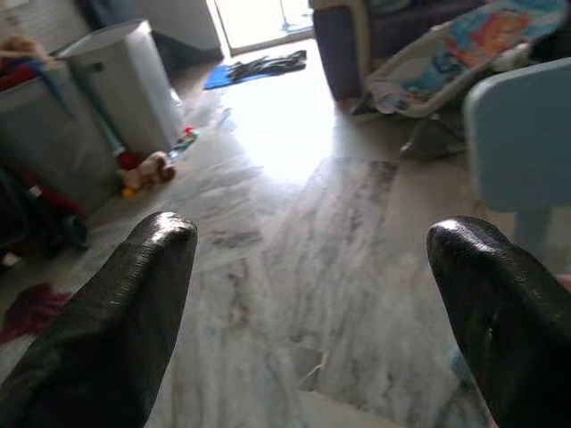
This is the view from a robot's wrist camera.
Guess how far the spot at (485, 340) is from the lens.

It's about 7.4 cm away.

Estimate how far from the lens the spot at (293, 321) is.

Approximately 98.8 cm.

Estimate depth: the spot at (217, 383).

I'd estimate 91.1 cm.

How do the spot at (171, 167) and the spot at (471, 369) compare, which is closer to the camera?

The spot at (471, 369) is closer.

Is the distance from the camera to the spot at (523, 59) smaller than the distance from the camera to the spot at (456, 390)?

No.

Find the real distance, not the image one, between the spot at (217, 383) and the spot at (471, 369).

My estimate is 94.1 cm.

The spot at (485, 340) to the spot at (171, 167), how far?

Straight line: 168.7 cm.

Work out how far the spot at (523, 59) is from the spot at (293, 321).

approx 108.7 cm

